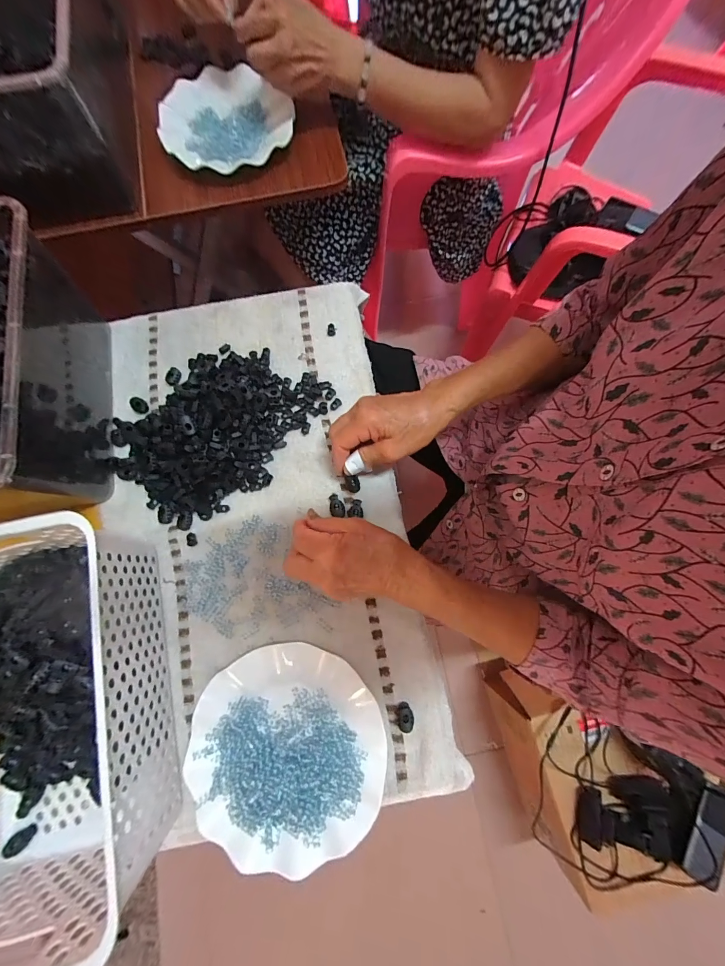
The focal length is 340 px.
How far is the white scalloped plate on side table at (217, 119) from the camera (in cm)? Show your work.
Edges: (158, 119), (295, 119)
Physical size ≈ 19.2 cm
Apparent size = 295 − 158 = 137 px
Distance = focal length × physical size / apparent size = 340 × 19.2 / 137 = 47.6 cm
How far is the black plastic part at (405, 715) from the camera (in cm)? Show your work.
Edges: (403, 701), (407, 734)
Physical size ≈ 3.3 cm
Apparent size = √((407 − 403)² + (734 − 701)²) = 33 px
Distance = focal length × physical size / apparent size = 340 × 3.3 / 33 = 34.0 cm
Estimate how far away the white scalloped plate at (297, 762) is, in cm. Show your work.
Edges: (284, 643), (285, 879)
Physical size ≈ 22.6 cm
Apparent size = √((285 − 284)² + (879 − 643)²) = 236 px
Distance = focal length × physical size / apparent size = 340 × 22.6 / 236 = 32.6 cm
